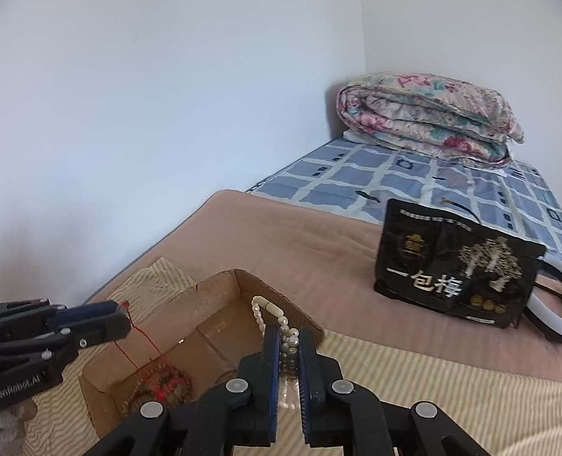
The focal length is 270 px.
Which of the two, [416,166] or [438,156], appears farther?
[438,156]

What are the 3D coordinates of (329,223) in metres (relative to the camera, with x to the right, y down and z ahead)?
(0.096, -0.010, 0.542)

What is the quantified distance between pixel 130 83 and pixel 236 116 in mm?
305

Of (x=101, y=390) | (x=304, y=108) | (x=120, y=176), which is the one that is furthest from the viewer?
(x=304, y=108)

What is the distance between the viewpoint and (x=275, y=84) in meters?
0.744

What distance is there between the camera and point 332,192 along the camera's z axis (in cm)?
68.4

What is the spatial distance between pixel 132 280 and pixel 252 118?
1.688ft

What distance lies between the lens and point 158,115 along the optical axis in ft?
1.573

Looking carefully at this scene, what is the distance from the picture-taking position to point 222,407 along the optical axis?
0.197ft

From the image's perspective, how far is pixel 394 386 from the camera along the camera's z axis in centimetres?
25.5

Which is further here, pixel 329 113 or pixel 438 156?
pixel 329 113

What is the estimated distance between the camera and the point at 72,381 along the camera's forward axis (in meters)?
0.271

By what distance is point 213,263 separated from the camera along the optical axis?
46.7 cm

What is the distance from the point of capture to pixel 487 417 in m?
0.188

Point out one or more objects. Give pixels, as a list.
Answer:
- oblong clasp (268, 306)

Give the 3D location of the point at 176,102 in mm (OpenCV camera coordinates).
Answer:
(-215, -269, 503)

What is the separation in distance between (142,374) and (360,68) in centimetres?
151.8

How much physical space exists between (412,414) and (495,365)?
1.103ft
